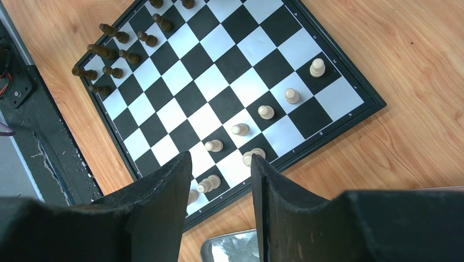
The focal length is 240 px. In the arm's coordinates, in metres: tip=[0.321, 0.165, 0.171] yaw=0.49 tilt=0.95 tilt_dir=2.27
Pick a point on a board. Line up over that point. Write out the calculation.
Board: at (236, 53)
Going straight down, the gripper lands at: (259, 149)
Gap right in the picture ≈ -0.027 m
Gap up in the picture ≈ 0.119 m
Picture right, in the arm's axes = (cos(yaw), sin(yaw)) = (cos(0.49), sin(0.49)) = (0.882, 0.471)
Picture up, in the arm's axes = (-sin(yaw), cos(yaw)) = (-0.471, 0.882)
Move = gap right × picture right + gap up × picture up = -0.027 × (0.882, 0.471) + 0.119 × (-0.471, 0.882) = (-0.080, 0.092) m
Target = tip + move = (0.321, 0.165) + (-0.080, 0.092) = (0.241, 0.257) m
Distance to move = √((-0.080)² + 0.092²) = 0.122 m
Already lined up (within 0.02 m)? 0.122 ≥ 0.02, so no
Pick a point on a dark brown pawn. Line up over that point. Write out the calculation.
Dark brown pawn: at (164, 24)
Going straight down, the gripper lands at: (259, 149)
Gap right in the picture ≈ -0.124 m
Gap up in the picture ≈ 0.168 m
Picture right, in the arm's axes = (cos(yaw), sin(yaw)) = (cos(0.49), sin(0.49)) = (0.882, 0.471)
Picture up, in the arm's axes = (-sin(yaw), cos(yaw)) = (-0.471, 0.882)
Move = gap right × picture right + gap up × picture up = -0.124 × (0.882, 0.471) + 0.168 × (-0.471, 0.882) = (-0.188, 0.090) m
Target = tip + move = (0.321, 0.165) + (-0.188, 0.090) = (0.133, 0.255) m
Distance to move = √((-0.188)² + 0.090²) = 0.208 m
Already lined up (within 0.02 m)? 0.208 ≥ 0.02, so no
